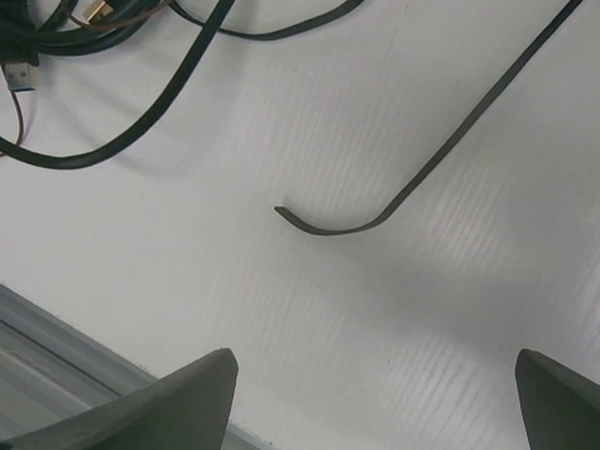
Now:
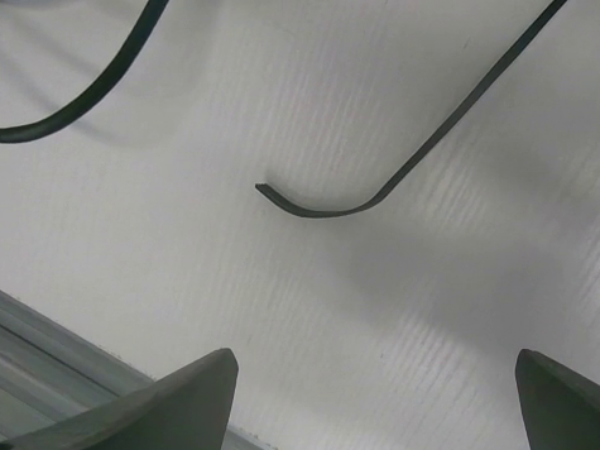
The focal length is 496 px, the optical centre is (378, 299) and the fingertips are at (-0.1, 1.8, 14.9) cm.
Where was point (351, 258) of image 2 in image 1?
[361, 272]
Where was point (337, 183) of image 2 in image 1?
[347, 205]
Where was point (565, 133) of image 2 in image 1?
[551, 157]
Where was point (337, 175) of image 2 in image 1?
[347, 197]
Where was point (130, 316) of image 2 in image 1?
[158, 329]
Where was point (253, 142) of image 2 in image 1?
[273, 171]
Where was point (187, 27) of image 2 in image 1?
[219, 74]
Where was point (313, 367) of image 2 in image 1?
[325, 375]
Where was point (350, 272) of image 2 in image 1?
[359, 285]
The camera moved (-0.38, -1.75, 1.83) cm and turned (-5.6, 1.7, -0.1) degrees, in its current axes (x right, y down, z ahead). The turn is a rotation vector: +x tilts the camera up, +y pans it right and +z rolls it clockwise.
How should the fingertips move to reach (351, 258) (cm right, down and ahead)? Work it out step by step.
In image 1: (361, 272)
Lens distortion: small
Without the rotation = (361, 272) rotated by (5.6, -1.7, 0.1) degrees = (346, 223)
Parallax in y = 223 - 258 = -35 px
Pixels from centre = 223 - 299 = -76 px
Depth = (focal length * move down - pixels from centre * move ahead) / parallax = (496 * (-1.75) - (-76) * 1.83) / (-35) = (-868 - (-139.08)) / (-35) = -728.92 / (-35) = 20.8 cm
Right of the camera = (x - centre x) * depth / focal length = (351 - 378) * 20.8 / 496 = -1.1 cm
Down from the camera = (y - centre y) * depth / focal length = (258 - 299) * 20.8 / 496 = -1.7 cm
Offset = (right, down, depth) - fingertips = (-1.1, -1.7, 20.8) - (-0.1, 1.8, 14.9) = (-1.0, -3.5, 5.9) cm
Is that point where the fingertips would close? no
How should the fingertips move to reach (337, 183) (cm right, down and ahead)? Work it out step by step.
In image 1: (347, 205)
Lens distortion: small
Without the rotation = (347, 205) rotated by (5.6, -1.7, 0.1) degrees = (331, 153)
Parallax in y = 153 - 183 = -30 px
Pixels from centre = 153 - 299 = -146 px
Depth = (focal length * move down - pixels from centre * move ahead) / parallax = (496 * (-1.75) - (-146) * 1.83) / (-30) = (-868 - (-267.18)) / (-30) = -600.82 / (-30) = 20.0 cm
Right of the camera = (x - centre x) * depth / focal length = (337 - 378) * 20.0 / 496 = -1.7 cm
Down from the camera = (y - centre y) * depth / focal length = (183 - 299) * 20.0 / 496 = -4.7 cm
Offset = (right, down, depth) - fingertips = (-1.7, -4.7, 20.0) - (-0.1, 1.8, 14.9) = (-1.6, -6.5, 5.1) cm
Is that point where the fingertips would close? no
